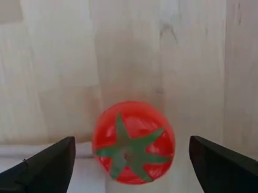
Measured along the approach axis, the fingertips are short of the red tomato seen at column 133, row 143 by 0.5 centimetres.
